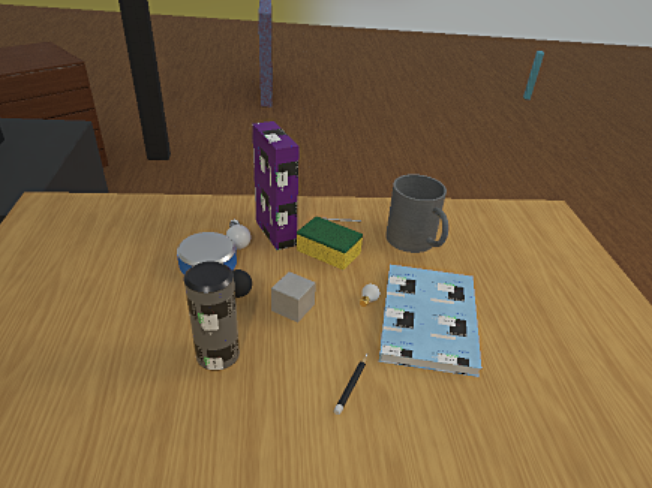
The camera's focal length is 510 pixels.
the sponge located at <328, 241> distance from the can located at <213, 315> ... 27.3cm
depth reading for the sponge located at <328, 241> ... 79.4cm
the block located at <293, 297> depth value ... 67.9cm
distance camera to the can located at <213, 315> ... 56.8cm
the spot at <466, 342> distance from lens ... 66.3cm
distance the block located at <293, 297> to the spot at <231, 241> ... 16.4cm
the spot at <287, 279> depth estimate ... 70.8cm
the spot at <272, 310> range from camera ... 71.5cm
